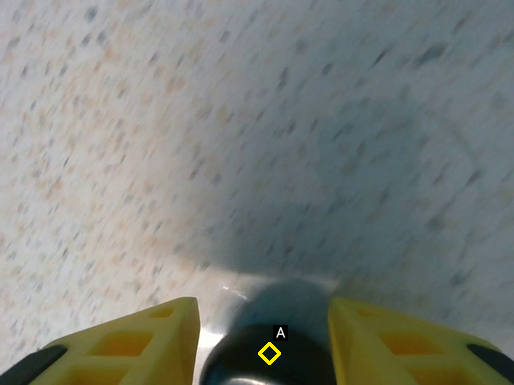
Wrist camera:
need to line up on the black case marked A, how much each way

0 centimeters to the right, then 1 centimeter down

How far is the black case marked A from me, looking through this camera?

around 9 centimeters

